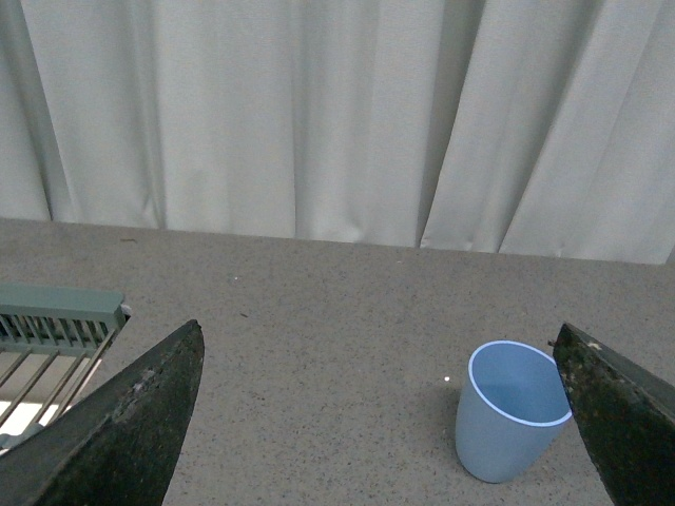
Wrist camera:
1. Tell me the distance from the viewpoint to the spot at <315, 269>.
59.7 centimetres
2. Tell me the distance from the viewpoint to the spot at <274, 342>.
47.6 centimetres
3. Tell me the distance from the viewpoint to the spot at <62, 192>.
64.6 centimetres
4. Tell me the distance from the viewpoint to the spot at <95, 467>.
6.3 centimetres
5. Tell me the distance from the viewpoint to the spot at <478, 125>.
55.2 centimetres
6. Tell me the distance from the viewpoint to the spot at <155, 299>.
52.3 centimetres
